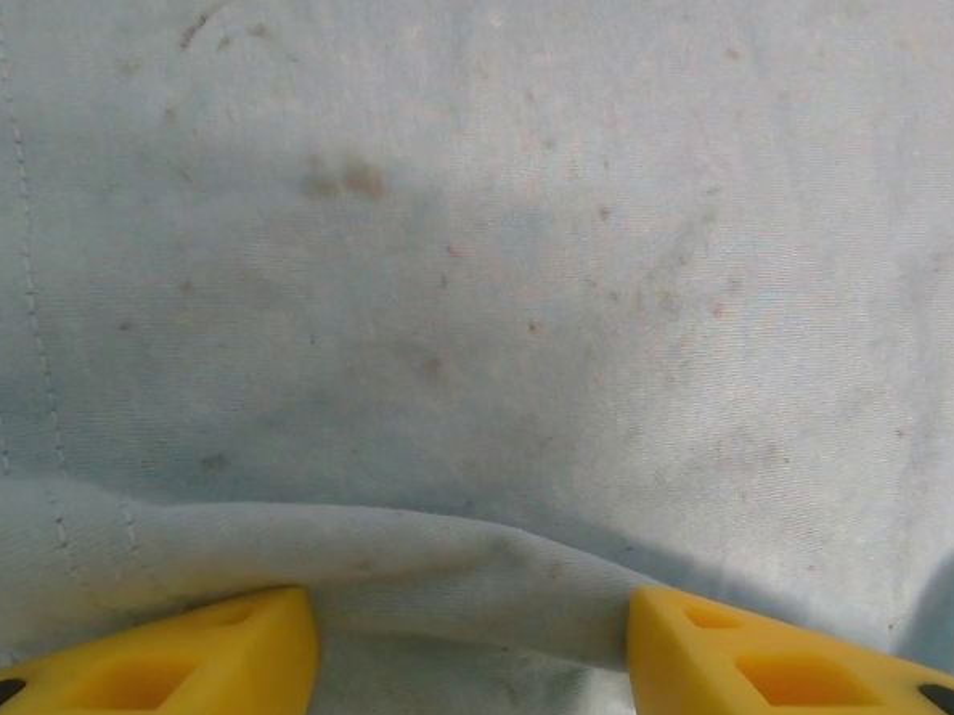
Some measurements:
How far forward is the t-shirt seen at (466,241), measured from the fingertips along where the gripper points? 1.3in
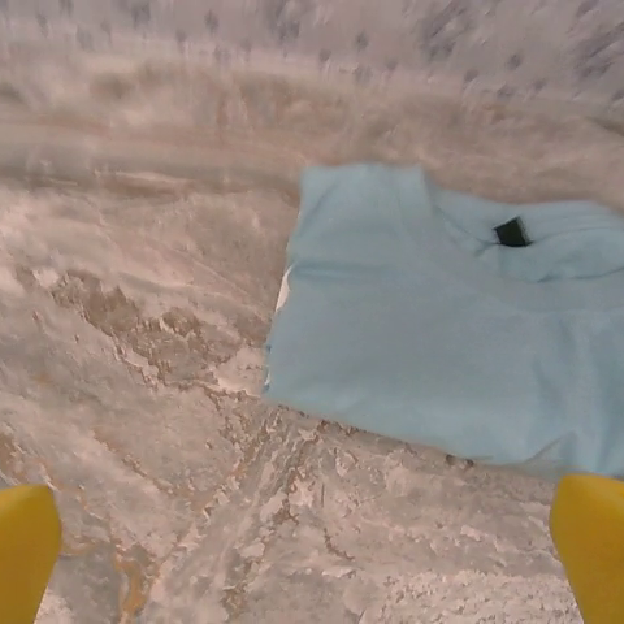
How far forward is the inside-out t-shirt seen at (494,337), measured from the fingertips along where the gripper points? 6.5in
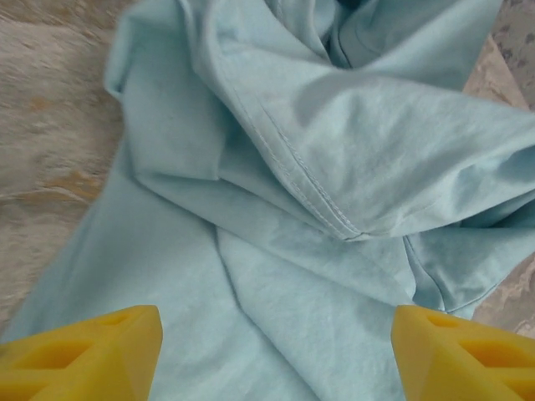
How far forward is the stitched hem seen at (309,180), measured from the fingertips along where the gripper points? 2.1in
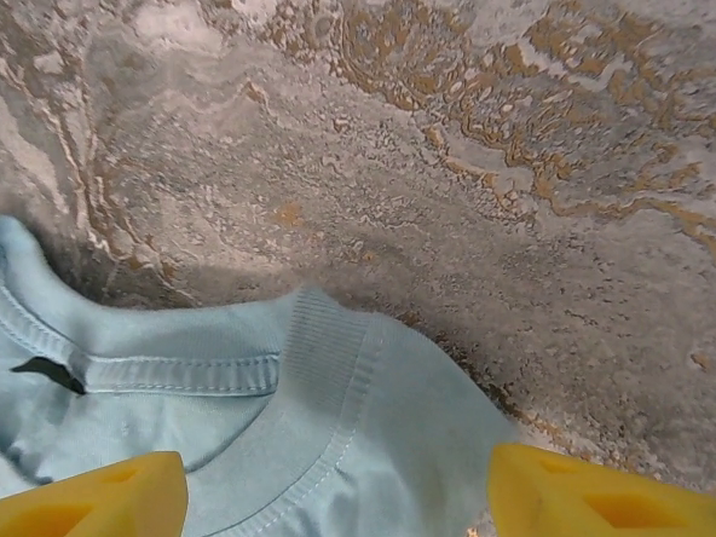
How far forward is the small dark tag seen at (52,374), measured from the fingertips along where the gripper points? 2.3in
